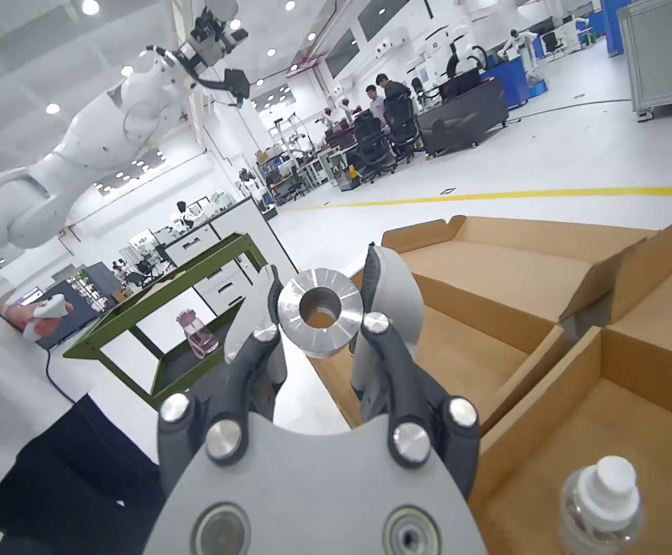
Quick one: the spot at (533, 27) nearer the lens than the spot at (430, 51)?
Nope.
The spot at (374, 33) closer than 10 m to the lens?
Yep.
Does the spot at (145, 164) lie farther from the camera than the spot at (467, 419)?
Yep.
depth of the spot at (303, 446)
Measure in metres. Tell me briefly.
About 0.06 m.
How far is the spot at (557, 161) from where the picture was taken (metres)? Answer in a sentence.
The camera is 1.46 m from the spot at (557, 161).
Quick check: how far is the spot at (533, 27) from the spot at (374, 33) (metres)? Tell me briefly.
Roughly 2.99 m.
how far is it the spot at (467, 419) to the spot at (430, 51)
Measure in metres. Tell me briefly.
Roughly 3.79 m in a straight line.
